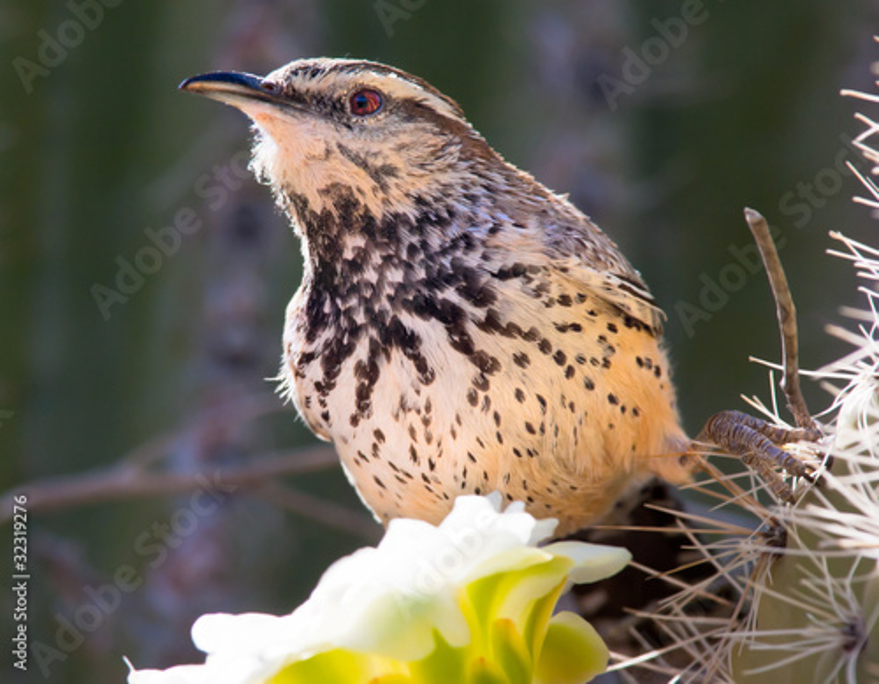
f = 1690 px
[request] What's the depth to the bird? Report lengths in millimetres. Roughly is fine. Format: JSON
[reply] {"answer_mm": 305}
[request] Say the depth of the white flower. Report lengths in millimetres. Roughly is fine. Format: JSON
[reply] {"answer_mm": 214}
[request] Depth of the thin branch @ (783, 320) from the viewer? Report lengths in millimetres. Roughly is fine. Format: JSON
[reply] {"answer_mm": 258}
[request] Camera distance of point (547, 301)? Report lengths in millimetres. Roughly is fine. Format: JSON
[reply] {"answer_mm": 308}
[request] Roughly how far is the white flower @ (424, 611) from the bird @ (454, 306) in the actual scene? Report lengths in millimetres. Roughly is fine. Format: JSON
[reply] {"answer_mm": 100}
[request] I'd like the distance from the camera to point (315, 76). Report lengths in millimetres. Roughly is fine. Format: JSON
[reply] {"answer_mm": 308}
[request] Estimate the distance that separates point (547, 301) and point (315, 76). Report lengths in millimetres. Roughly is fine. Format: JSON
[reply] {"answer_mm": 59}
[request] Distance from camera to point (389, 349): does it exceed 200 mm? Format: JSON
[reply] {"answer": true}
